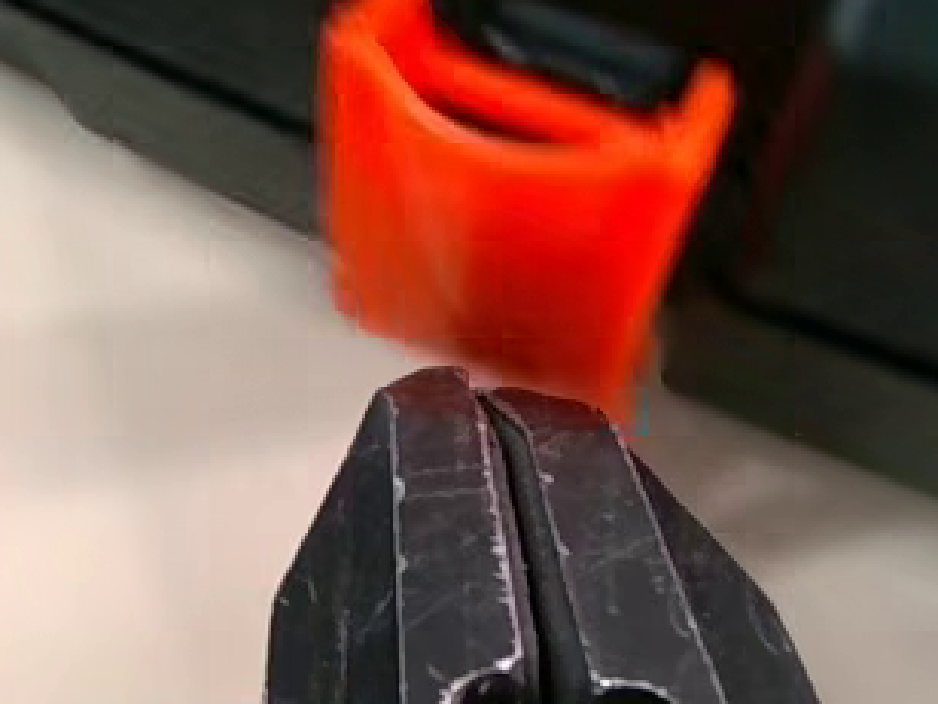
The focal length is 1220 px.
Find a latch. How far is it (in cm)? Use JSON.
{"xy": [513, 205], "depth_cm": 9.1}
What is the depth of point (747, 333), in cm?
10.9
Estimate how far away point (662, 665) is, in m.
0.063
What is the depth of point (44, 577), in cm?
12.5
